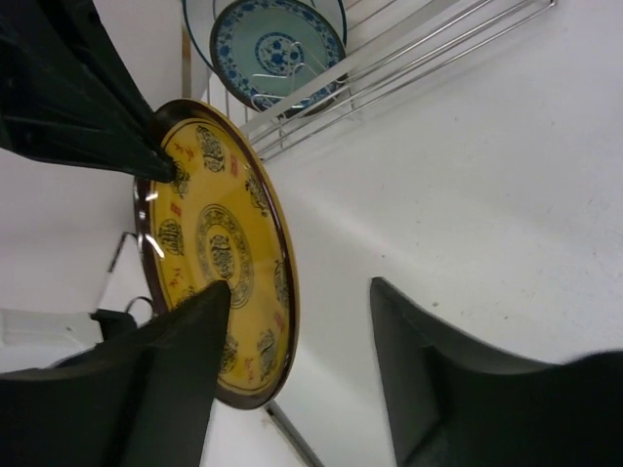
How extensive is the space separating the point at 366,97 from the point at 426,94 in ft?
0.23

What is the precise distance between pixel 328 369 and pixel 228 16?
37.2cm

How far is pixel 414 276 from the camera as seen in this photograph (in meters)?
0.36

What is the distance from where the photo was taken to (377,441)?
1.174 ft

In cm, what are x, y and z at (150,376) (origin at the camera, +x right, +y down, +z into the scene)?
(-3.2, 2.8, 7.6)

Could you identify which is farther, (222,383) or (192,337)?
(222,383)

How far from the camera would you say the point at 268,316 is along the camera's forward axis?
0.566 feet

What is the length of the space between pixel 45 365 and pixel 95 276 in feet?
1.28

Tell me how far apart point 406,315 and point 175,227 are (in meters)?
0.16

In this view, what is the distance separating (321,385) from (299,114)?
31.2 centimetres

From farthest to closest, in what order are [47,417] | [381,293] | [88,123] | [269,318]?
[88,123] > [269,318] > [381,293] > [47,417]

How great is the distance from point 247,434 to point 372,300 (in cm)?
40.4

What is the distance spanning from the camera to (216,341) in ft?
0.41

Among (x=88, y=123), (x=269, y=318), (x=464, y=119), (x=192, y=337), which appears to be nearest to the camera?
(x=192, y=337)

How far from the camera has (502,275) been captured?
1.020 feet

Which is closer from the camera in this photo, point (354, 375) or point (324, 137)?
point (354, 375)

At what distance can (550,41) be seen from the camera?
315 millimetres

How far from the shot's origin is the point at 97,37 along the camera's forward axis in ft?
0.62

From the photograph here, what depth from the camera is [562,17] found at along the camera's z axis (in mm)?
312

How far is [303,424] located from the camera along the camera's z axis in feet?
1.37

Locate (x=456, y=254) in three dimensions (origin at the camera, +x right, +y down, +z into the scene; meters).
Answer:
(0.127, 0.018, 0.338)

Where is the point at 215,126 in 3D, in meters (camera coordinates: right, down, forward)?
(-0.042, -0.047, 0.168)
